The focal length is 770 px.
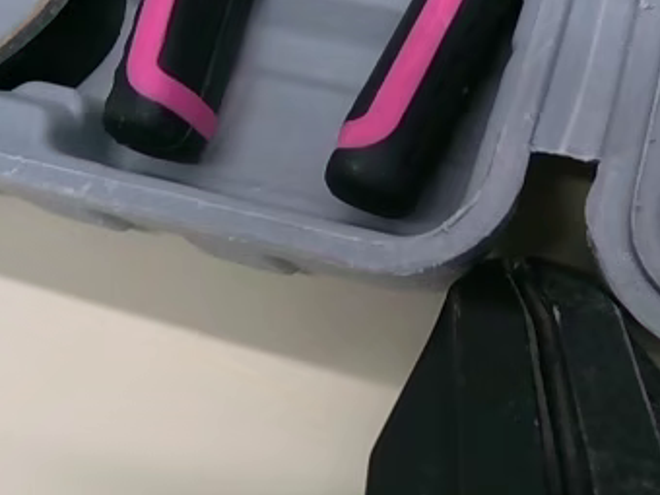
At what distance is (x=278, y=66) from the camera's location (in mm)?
115

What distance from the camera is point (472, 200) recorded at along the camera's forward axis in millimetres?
80

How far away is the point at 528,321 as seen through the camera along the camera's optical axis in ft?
0.255

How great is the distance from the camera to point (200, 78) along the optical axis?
110mm

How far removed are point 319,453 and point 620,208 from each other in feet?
0.164

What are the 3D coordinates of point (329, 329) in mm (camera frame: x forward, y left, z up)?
(104, 0, -11)

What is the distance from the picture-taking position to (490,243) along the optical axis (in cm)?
8.1

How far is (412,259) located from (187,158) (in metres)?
0.045

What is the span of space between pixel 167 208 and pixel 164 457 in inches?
1.40

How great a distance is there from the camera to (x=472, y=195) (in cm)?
8.1

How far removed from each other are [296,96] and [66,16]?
0.036 m

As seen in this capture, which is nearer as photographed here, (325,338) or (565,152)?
(565,152)

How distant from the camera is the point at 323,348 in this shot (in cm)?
10.4

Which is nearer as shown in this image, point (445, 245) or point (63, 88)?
point (445, 245)

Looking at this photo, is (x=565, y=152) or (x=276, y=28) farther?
(x=276, y=28)

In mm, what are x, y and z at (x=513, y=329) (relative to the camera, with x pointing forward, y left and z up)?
(76, -19, -8)

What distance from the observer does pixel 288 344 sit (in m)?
0.106

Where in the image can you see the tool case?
(214, 249)
